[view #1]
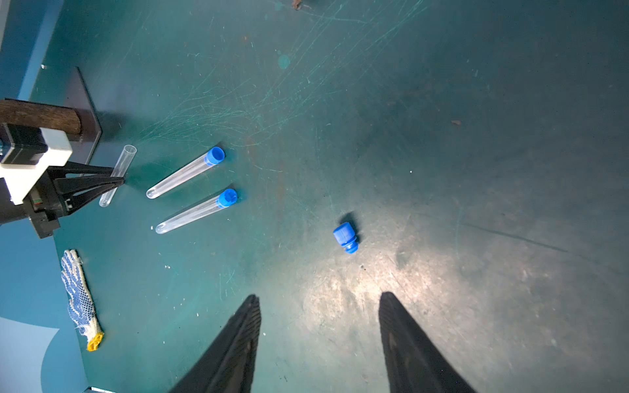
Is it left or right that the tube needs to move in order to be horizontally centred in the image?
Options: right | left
right
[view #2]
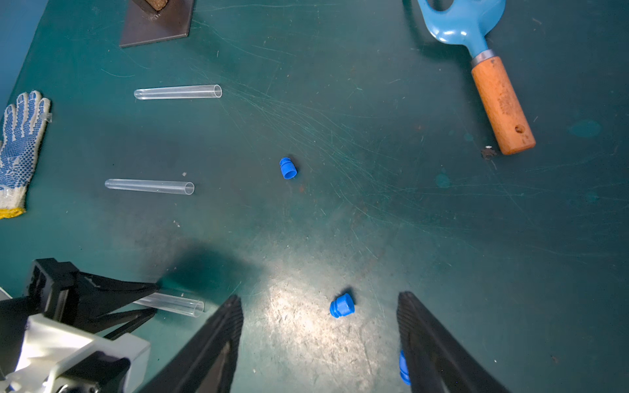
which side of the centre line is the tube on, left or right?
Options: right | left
left
